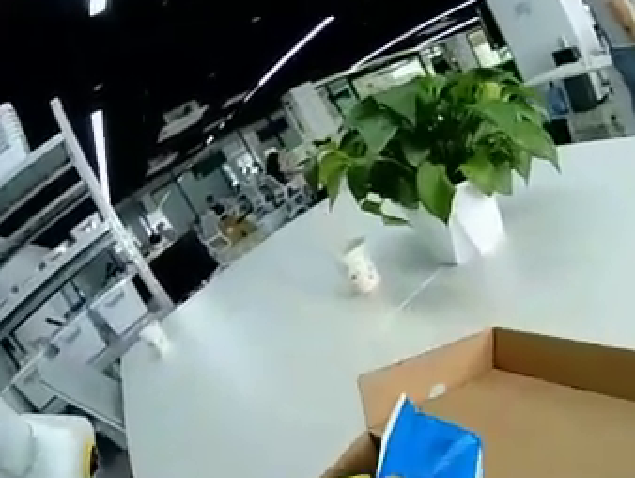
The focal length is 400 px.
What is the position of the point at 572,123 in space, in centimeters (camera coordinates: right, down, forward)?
(242.4, -123.1, 321.3)

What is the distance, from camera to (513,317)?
412 millimetres

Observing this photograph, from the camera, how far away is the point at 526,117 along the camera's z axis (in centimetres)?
48.0

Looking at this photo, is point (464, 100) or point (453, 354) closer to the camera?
point (453, 354)

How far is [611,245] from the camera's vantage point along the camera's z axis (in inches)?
16.42

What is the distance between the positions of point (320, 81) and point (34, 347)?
539.2cm

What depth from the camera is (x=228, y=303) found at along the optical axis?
1133mm

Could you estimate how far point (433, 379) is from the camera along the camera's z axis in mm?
290

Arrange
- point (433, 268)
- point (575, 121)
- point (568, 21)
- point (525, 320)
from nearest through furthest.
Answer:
point (525, 320) < point (433, 268) < point (575, 121) < point (568, 21)

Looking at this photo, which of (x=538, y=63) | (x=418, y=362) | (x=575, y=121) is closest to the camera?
(x=418, y=362)

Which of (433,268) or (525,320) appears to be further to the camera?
(433,268)

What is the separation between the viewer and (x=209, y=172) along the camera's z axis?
238.69 inches

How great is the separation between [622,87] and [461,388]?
3.059 m

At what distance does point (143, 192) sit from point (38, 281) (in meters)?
4.436

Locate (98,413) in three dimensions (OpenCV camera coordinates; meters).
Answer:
(-0.522, 0.373, 0.755)

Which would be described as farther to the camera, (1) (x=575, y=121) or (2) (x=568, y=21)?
(2) (x=568, y=21)

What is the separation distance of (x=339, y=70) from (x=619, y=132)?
4256mm

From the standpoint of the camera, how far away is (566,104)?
130.43 inches

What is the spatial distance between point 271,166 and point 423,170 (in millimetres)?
5762

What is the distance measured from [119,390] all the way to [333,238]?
785mm

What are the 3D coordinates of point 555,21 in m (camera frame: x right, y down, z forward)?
(2.824, -2.900, 3.834)

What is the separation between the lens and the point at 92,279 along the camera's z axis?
14.448 ft

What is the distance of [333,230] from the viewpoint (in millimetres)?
1239
